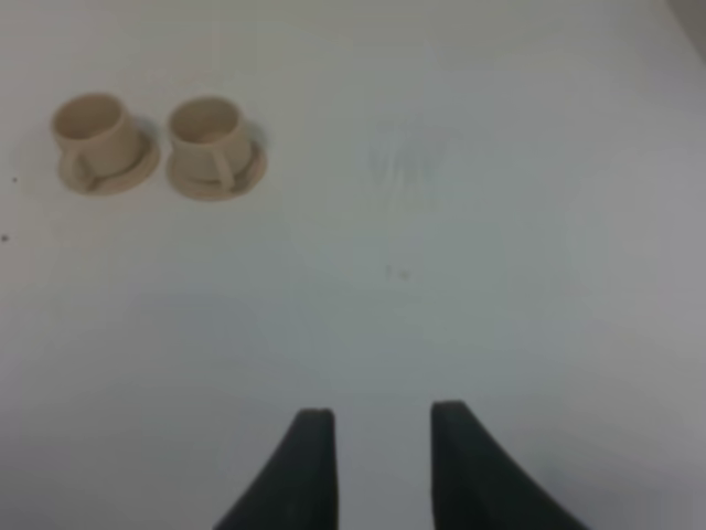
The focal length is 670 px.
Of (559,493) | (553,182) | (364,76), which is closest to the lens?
(559,493)

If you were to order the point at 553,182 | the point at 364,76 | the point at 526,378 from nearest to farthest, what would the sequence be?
the point at 526,378 < the point at 553,182 < the point at 364,76

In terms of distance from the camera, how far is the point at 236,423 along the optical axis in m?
0.403

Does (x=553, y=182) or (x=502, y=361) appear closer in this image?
(x=502, y=361)

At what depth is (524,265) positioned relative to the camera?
1.559 ft

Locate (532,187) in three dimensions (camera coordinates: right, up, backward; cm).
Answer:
(13.7, 6.1, -52.2)

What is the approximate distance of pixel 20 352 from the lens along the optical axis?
0.435m

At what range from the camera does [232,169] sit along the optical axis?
0.513m

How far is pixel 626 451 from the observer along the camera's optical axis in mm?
104

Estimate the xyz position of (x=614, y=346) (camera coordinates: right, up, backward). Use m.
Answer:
(0.167, -0.051, -0.435)

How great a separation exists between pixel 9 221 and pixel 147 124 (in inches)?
5.34

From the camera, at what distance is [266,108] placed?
58.1cm

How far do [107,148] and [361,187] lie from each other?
0.192 metres

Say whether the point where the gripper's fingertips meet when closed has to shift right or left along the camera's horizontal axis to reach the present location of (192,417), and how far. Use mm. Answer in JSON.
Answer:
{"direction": "left", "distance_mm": 100}

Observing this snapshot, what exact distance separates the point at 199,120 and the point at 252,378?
213 mm

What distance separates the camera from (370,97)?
23.18 inches

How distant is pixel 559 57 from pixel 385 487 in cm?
43.4

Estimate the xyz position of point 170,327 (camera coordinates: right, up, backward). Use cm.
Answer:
(-12.2, -4.1, -44.6)

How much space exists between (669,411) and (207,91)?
44.1 centimetres

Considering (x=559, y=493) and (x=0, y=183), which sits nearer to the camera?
(x=559, y=493)

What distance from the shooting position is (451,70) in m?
0.613

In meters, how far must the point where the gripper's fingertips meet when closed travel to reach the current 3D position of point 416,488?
0.277

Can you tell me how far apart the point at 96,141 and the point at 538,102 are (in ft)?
1.190

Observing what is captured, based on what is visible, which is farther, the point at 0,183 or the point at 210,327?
the point at 0,183

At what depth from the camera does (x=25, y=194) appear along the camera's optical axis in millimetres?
520

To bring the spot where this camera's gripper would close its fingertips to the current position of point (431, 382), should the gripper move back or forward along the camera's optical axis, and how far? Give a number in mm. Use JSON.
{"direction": "forward", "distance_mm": 299}

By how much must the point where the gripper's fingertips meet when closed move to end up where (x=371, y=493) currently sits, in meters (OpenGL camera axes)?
(0.006, -0.097, -0.257)
